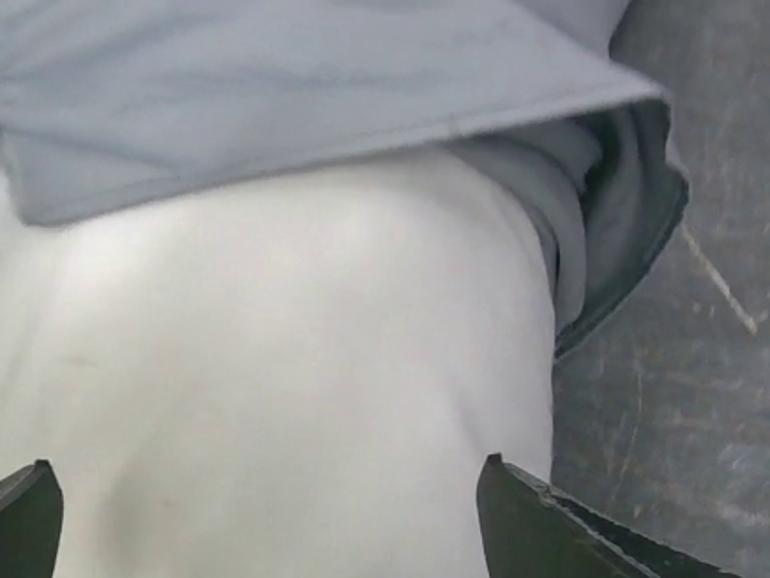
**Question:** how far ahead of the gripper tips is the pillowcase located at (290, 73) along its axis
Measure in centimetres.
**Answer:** Looks like 13.1 centimetres.

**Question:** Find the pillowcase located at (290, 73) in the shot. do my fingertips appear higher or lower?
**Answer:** In the shot, the fingertips appear lower than the pillowcase located at (290, 73).

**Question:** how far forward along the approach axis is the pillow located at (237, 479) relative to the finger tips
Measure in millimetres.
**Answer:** 22 millimetres forward.

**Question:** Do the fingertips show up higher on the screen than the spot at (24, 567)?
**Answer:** Yes.

